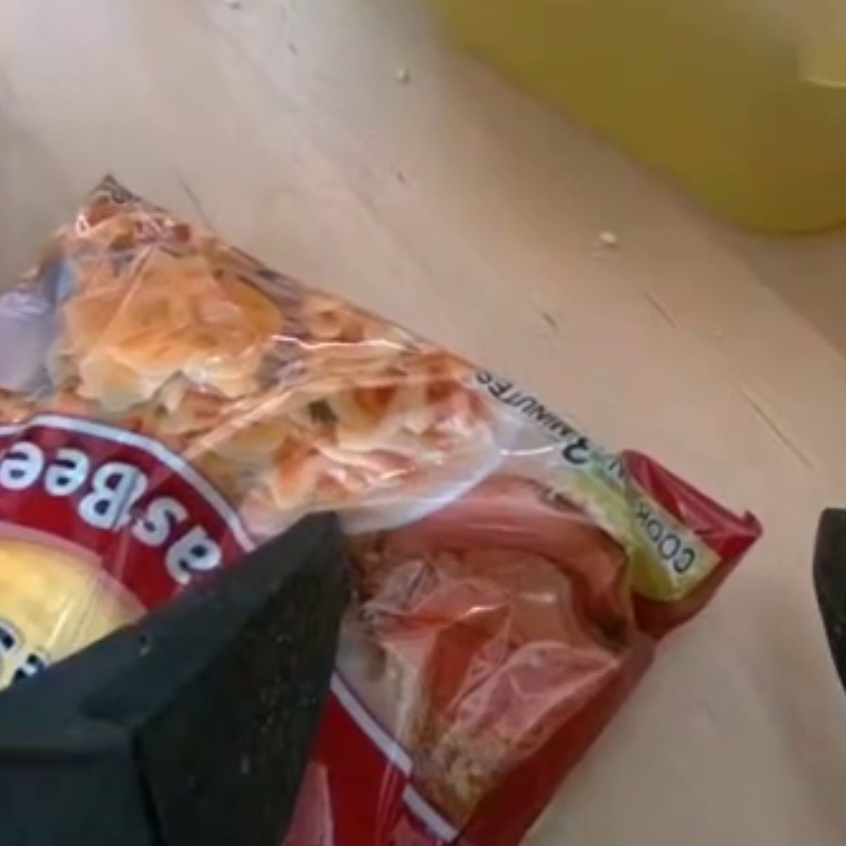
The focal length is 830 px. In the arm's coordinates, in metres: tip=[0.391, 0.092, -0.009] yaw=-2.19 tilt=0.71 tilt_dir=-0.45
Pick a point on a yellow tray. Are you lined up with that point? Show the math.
Yellow tray: pixel (758, 64)
Going straight down, the gripper lands at: (581, 559)
Gap right in the image ≈ 0.030 m
Gap up in the image ≈ 0.074 m
Image right, in the arm's axes = (cos(yaw), sin(yaw)) = (cos(-2.19), sin(-2.19)) = (-0.580, -0.814)
Image up, in the arm's axes = (-sin(yaw), cos(yaw)) = (0.814, -0.580)
Move = gap right × image right + gap up × image up = 0.030 × (-0.580, -0.814) + 0.074 × (0.814, -0.580) = (0.043, -0.067) m
Target = tip + move = (0.391, 0.092) + (0.043, -0.067) = (0.434, 0.025) m
Distance to move = √(0.043² + (-0.067)²) = 0.080 m
Lined up (within 0.02 m)? 0.080 ≥ 0.02, so no
